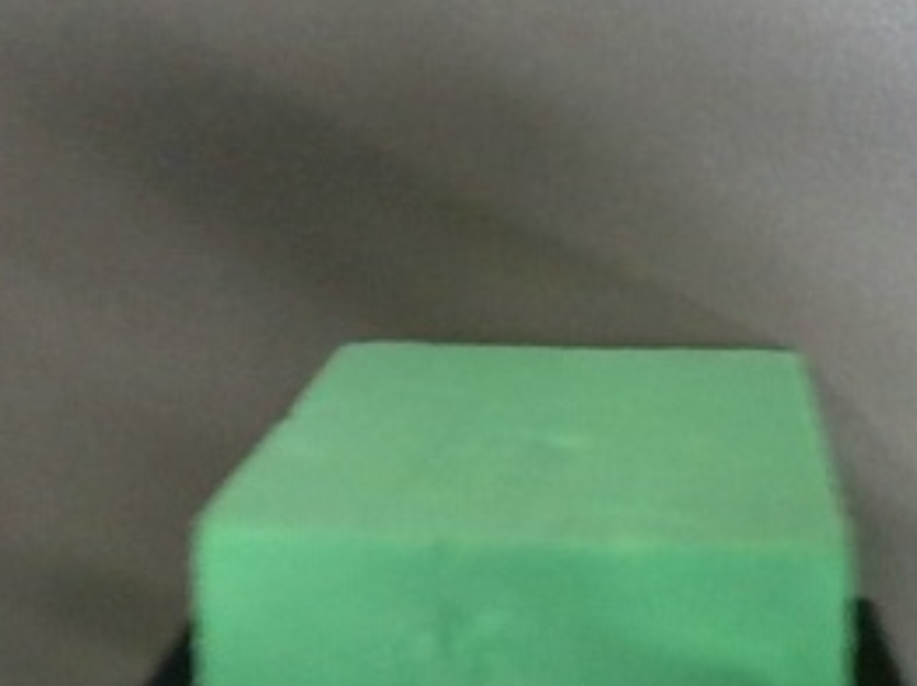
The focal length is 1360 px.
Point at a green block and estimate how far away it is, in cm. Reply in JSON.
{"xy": [523, 596], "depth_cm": 11.7}
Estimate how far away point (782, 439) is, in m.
0.142
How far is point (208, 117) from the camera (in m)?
0.172
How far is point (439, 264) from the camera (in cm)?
17.2
